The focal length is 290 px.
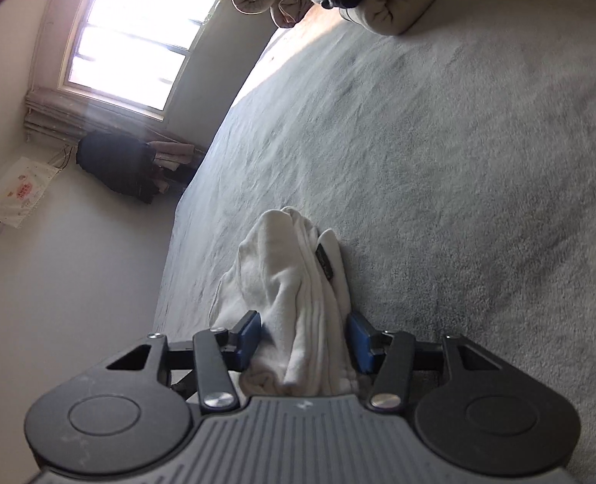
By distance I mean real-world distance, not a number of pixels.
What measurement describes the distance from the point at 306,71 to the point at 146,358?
44.8cm

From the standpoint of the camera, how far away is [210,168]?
1.072 meters

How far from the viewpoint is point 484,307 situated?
0.091 m

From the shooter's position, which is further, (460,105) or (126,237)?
(126,237)

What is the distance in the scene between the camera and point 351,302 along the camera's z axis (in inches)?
6.08

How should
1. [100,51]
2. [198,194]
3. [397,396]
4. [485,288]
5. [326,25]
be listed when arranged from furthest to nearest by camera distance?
[100,51] → [198,194] → [326,25] → [485,288] → [397,396]

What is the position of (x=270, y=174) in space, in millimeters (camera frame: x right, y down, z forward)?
(-37, -91, 378)

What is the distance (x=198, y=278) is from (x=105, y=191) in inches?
97.29

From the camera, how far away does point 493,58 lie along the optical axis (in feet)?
0.354

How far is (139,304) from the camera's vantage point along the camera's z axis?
75.66 inches

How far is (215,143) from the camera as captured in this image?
4.472ft

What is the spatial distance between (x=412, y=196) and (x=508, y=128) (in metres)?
0.065

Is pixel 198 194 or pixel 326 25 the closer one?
pixel 326 25

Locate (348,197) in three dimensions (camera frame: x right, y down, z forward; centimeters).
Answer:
(3.5, -3.1, 19.6)

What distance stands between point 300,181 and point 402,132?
0.454 ft

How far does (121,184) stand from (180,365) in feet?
9.252

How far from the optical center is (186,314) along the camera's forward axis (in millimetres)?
608

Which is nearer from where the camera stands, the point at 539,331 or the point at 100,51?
the point at 539,331

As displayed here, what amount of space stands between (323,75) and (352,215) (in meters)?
0.241

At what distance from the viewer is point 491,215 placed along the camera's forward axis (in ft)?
0.324

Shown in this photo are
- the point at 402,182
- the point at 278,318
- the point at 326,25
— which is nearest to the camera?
the point at 278,318

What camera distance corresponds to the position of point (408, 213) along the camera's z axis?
0.467 ft

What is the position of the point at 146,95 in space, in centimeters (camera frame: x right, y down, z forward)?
(-149.4, -145.4, 225.7)
